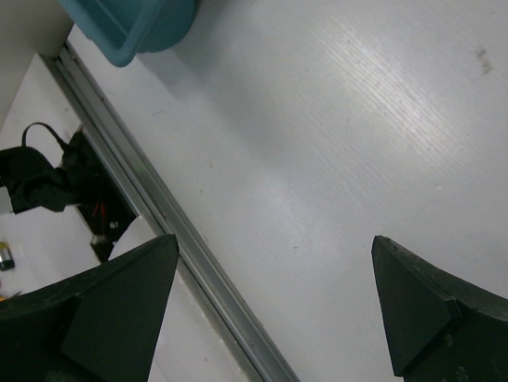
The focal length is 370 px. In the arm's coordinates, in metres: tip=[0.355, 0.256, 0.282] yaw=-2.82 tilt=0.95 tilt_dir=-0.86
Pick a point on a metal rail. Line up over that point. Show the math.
Metal rail: pixel (195, 255)
Where the gripper would land: (402, 210)
Error right in the picture ≈ -0.286 m
Error up in the picture ≈ -0.074 m
Picture right, in the arm's axes = (cos(yaw), sin(yaw)) = (cos(-2.82), sin(-2.82)) = (-0.949, -0.316)
Picture up, in the arm's axes = (-sin(yaw), cos(yaw)) = (0.316, -0.949)
Move = error right * picture right + error up * picture up = -0.286 * (-0.949, -0.316) + (-0.074) * (0.316, -0.949) = (0.248, 0.161) m
New position = tip + move = (0.355, 0.256) + (0.248, 0.161) = (0.603, 0.417) m
Length of the move = sqrt(0.248^2 + 0.161^2) = 0.296 m
Lined up before moving (within 0.02 m)? 0.296 >= 0.02, so no
